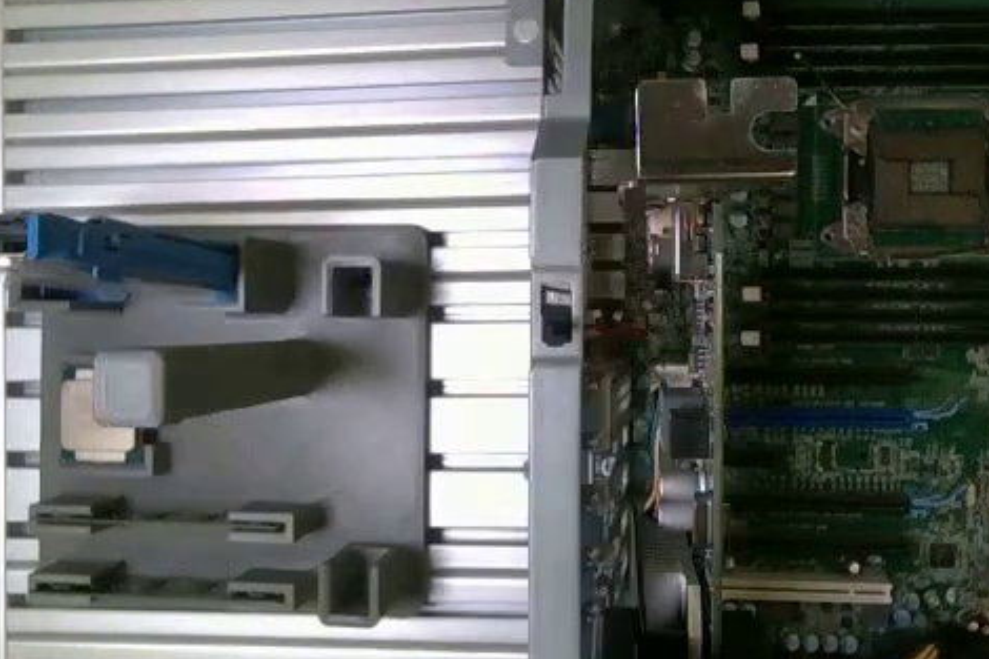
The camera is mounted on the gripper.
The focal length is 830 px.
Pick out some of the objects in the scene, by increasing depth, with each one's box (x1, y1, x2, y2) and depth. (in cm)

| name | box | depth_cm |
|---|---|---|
| blue plastic part | [25, 215, 240, 301] | 32.0 |
| blue plastic part | [909, 484, 968, 520] | 39.5 |
| blue plastic part | [726, 400, 966, 434] | 39.7 |

